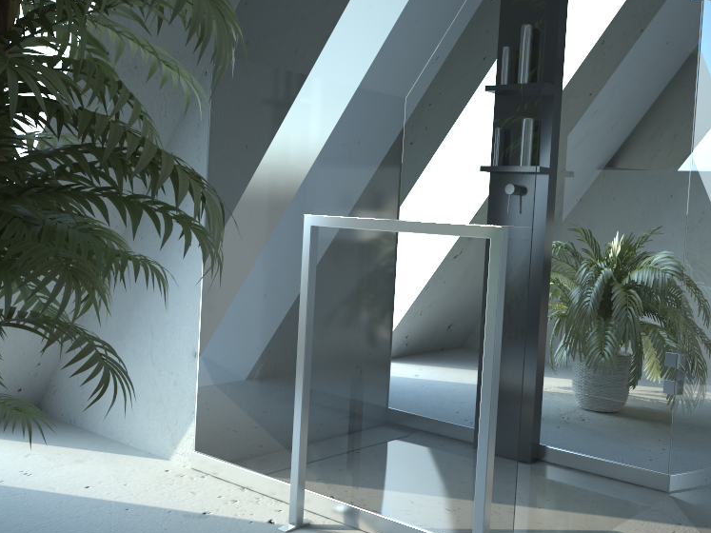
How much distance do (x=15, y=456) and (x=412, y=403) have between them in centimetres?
147

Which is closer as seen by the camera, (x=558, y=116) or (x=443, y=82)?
(x=443, y=82)

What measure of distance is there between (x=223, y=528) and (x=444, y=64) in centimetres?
137

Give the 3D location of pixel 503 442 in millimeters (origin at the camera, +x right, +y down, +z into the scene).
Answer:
(358, 426, 2036)

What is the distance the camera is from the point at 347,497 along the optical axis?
2379 mm

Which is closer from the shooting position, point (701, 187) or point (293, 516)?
point (293, 516)

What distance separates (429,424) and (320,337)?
1.45 feet

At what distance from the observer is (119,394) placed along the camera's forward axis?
312cm

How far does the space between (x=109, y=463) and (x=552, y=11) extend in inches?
85.8

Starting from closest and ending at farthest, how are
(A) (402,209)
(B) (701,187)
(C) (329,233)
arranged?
(A) (402,209) < (C) (329,233) < (B) (701,187)

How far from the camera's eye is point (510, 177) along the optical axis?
2.01m

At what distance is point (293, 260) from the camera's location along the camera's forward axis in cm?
251

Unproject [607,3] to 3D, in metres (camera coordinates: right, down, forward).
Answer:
(0.88, -0.92, 2.90)

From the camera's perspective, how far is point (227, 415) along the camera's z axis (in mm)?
2719

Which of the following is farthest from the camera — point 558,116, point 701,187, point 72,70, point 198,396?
point 558,116

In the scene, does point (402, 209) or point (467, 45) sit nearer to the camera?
point (467, 45)

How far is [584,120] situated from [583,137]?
6 cm

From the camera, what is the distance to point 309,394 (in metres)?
2.33

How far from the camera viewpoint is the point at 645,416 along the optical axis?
2822 mm

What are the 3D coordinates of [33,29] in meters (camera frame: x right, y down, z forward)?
(-0.46, -0.34, 1.24)

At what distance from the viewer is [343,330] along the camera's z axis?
2384 millimetres

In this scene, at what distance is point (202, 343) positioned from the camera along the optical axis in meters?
2.80

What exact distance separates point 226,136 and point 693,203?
59.7 inches
